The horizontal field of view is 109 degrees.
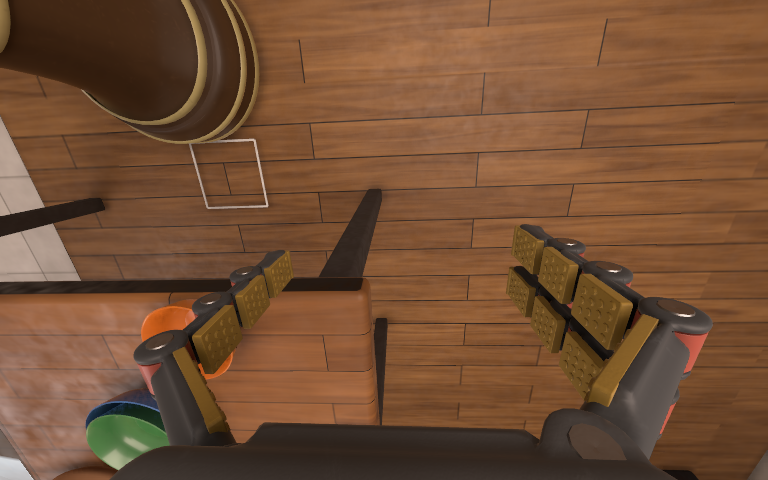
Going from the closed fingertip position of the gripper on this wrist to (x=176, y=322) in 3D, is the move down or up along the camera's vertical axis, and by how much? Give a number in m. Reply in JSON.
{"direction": "down", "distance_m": 0.089}

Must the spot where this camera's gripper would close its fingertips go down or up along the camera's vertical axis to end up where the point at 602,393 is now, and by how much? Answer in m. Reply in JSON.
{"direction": "down", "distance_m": 0.018}

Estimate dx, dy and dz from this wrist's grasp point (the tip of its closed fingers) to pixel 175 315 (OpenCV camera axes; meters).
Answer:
(-0.263, 0.079, 0.166)

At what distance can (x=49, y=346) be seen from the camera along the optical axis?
379 millimetres

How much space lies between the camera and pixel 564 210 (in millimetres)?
1092

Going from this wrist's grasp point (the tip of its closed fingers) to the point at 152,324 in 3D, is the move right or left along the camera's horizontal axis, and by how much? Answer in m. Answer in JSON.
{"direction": "left", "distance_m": 0.274}

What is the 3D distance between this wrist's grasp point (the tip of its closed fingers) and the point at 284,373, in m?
0.30

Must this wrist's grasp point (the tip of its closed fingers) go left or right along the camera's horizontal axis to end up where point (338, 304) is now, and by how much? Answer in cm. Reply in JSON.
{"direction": "left", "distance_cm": 6.3}

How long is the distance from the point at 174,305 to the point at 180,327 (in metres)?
0.07

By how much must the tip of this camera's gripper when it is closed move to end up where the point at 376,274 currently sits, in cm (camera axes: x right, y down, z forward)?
(-4.2, 14.3, 107.0)

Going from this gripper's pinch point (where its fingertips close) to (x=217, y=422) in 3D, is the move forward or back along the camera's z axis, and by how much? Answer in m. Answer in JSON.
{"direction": "back", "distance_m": 0.101}

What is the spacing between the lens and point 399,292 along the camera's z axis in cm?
126.5

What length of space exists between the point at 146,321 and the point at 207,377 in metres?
0.09

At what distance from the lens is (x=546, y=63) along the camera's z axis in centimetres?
92.0

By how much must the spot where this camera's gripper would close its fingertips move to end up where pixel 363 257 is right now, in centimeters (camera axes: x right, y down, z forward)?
(-4.9, 2.1, 36.5)

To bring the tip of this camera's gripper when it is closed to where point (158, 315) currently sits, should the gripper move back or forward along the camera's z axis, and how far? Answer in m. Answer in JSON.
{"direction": "forward", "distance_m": 0.144}

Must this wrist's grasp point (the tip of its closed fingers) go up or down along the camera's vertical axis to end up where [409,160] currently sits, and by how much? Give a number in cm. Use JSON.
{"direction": "up", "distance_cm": 31.9}

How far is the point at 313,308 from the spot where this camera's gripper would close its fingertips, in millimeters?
204

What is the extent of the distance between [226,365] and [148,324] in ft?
0.32

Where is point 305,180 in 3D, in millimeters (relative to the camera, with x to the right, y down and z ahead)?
(-316, -239, 1102)
